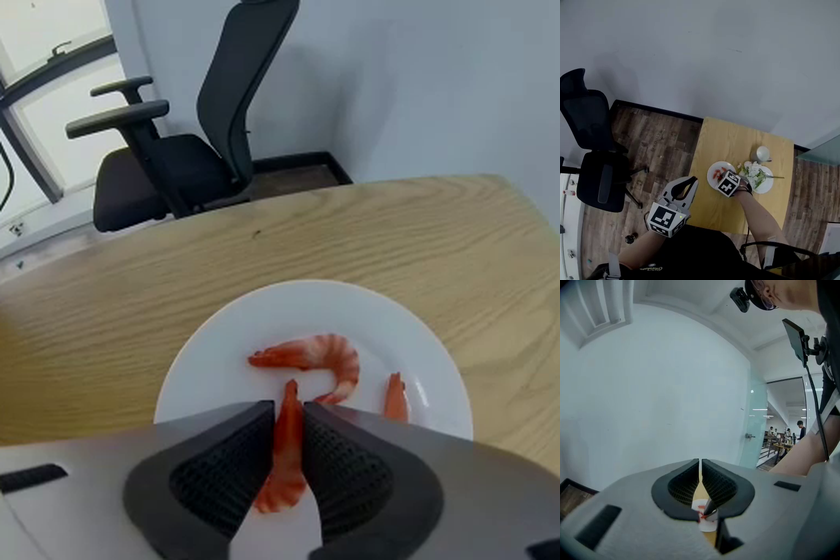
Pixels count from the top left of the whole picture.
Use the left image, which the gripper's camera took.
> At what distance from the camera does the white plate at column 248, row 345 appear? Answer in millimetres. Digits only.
131
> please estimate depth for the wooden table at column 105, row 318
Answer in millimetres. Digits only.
145
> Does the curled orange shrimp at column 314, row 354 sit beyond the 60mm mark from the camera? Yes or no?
yes
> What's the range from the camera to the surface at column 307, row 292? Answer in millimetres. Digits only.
140
